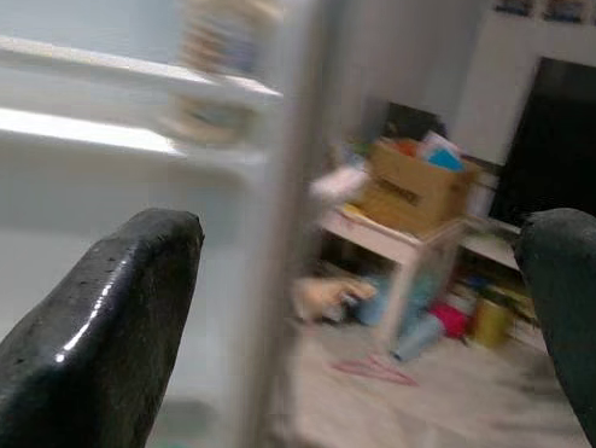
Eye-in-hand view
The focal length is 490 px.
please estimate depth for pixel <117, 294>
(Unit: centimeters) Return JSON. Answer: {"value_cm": 6.7}
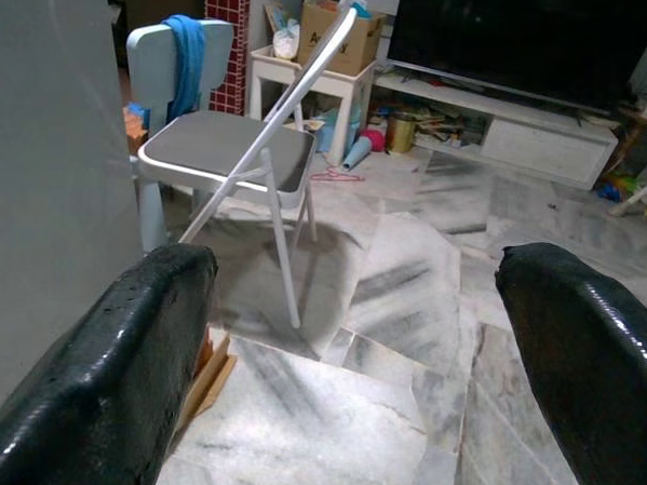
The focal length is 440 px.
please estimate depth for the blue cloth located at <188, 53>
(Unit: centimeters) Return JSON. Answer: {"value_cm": 105.9}
